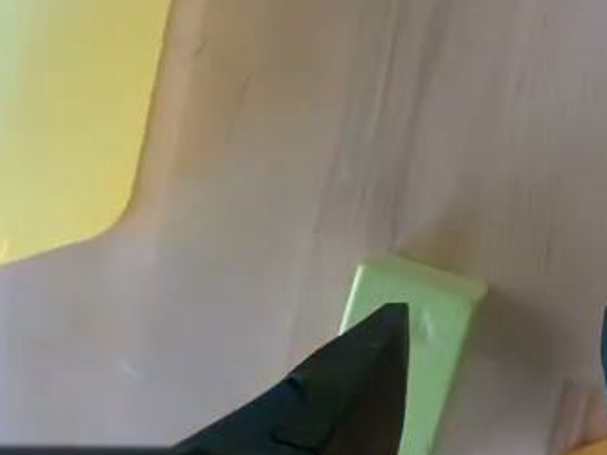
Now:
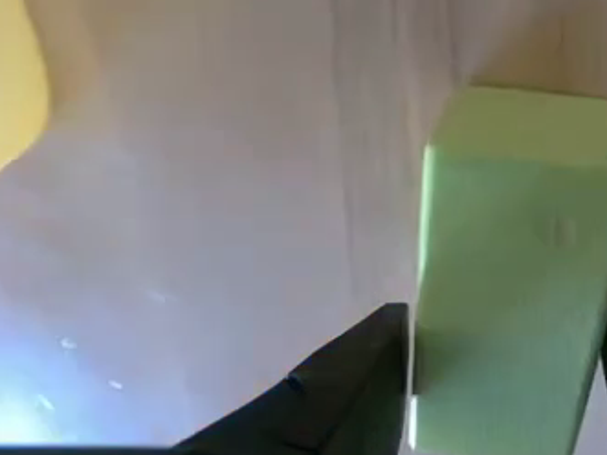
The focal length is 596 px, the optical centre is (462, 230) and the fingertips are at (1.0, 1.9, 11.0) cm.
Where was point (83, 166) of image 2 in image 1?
[119, 264]
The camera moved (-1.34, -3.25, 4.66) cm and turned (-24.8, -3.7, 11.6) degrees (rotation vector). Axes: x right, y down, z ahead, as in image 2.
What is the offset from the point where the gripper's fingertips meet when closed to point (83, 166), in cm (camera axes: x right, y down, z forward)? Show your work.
In image 1: (119, 264)
Lens distortion: small
With the camera's turn undone = (119, 264) rotated by (24.8, 3.7, -11.6) degrees = (142, 69)
Shift in y = 69 - 166 = -97 px
Pixels from centre = 69 - 230 = -161 px
Depth = (focal length * move down - pixels from centre * move ahead) / shift = (596 * (-3.25) - (-161) * 4.66) / (-97) = (-1937 - (-750.26)) / (-97) = -1186.74 / (-97) = 12.2 cm
Right of the camera = (x - centre x) * depth / focal length = (83 - 462) * 12.2 / 596 = -7.8 cm
Down from the camera = (y - centre y) * depth / focal length = (166 - 230) * 12.2 / 596 = -1.3 cm
Offset = (right, down, depth) - fingertips = (-7.8, -1.3, 12.2) - (1.0, 1.9, 11.0) = (-8.8, -3.2, 1.2) cm
If I closed now, would that point be between the fingertips? no
